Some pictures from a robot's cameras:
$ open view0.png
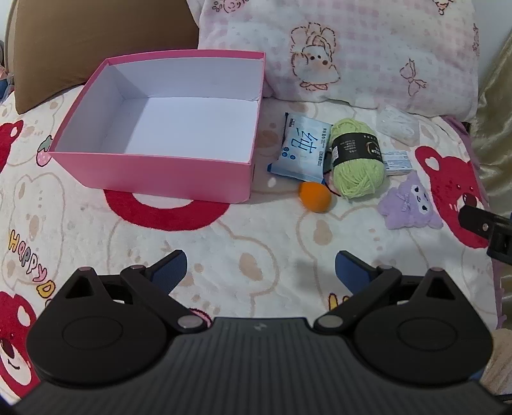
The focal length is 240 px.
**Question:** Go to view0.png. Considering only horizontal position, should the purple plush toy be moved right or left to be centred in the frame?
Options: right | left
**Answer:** left

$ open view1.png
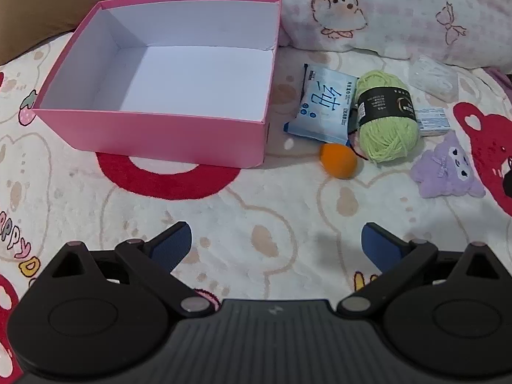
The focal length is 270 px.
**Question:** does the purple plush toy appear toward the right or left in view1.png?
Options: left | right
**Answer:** right

